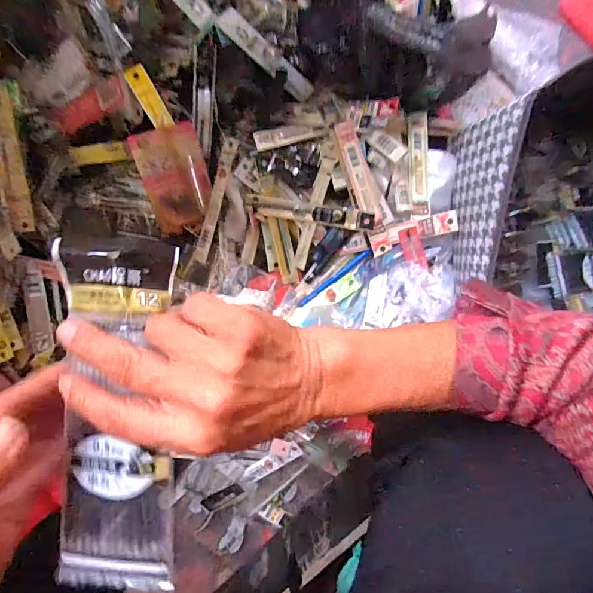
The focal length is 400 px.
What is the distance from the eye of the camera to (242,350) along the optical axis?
0.19 metres

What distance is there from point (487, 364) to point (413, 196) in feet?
1.23

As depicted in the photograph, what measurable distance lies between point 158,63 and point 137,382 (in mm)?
474

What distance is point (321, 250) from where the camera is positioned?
1.838 feet

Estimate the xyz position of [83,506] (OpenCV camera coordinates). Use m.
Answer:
(-0.112, 0.111, 0.213)

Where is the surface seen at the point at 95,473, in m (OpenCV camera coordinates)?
(-0.104, 0.091, 0.208)

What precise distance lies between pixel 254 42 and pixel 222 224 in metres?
0.23

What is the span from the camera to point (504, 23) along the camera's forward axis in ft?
1.90

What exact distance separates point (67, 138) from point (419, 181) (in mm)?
478

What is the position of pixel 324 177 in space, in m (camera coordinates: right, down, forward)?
(0.037, -0.159, 0.537)

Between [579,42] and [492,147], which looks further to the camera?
[579,42]

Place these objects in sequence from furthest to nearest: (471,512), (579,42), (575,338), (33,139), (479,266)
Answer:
(579,42)
(33,139)
(479,266)
(471,512)
(575,338)

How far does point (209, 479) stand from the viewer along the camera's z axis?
1.942ft

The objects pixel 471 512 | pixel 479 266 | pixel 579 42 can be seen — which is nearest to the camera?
pixel 471 512

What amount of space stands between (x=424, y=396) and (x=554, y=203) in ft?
1.64

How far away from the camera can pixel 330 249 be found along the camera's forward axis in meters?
0.56

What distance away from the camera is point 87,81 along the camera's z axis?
499 millimetres

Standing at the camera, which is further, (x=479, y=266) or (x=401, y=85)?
(x=401, y=85)

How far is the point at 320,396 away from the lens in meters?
0.22

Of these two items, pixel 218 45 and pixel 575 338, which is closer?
pixel 575 338

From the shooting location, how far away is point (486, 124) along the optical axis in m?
0.49

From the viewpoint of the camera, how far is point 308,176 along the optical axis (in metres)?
0.54

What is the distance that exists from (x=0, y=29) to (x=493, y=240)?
2.089 ft
